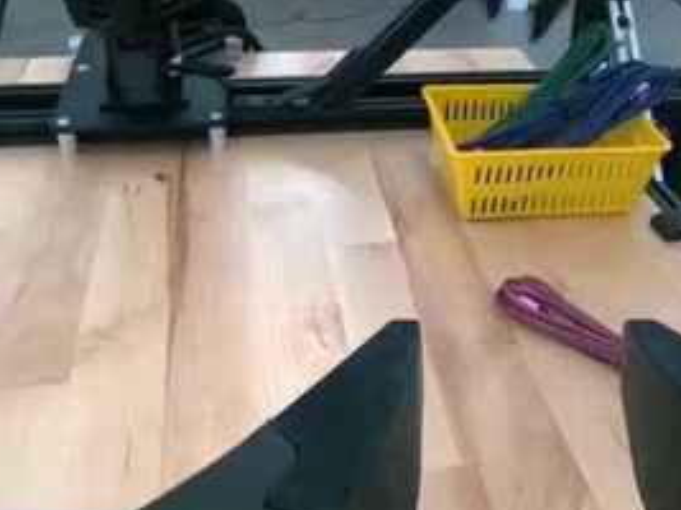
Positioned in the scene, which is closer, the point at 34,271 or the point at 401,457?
the point at 401,457

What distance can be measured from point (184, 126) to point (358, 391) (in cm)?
58.3

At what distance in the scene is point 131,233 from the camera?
1.805ft

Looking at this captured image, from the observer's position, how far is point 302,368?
43.8 centimetres

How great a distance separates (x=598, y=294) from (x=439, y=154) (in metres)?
0.160

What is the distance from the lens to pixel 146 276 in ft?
1.669

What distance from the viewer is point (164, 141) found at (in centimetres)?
65.9

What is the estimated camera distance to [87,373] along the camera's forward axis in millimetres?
438

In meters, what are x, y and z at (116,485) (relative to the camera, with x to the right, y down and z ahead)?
(-0.095, 0.099, 0.377)

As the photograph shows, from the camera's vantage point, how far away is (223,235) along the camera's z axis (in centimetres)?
54.7

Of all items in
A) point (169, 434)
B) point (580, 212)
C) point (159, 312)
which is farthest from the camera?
point (580, 212)

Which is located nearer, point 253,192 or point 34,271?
point 34,271

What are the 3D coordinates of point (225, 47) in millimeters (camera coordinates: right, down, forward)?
(-108, -201, 811)

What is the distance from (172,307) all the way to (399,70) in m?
0.403

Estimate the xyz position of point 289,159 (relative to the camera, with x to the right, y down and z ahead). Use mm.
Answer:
(-36, -73, 638)

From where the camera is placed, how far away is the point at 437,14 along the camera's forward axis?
2.085 feet

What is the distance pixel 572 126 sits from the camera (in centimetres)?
55.9

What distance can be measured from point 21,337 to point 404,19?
366mm

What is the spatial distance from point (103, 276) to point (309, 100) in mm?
254

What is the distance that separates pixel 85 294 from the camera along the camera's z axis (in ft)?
1.623

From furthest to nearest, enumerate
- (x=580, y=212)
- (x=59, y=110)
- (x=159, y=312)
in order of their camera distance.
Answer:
(x=59, y=110) > (x=580, y=212) > (x=159, y=312)

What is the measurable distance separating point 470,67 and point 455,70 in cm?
1.8

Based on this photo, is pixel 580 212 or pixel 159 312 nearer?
pixel 159 312
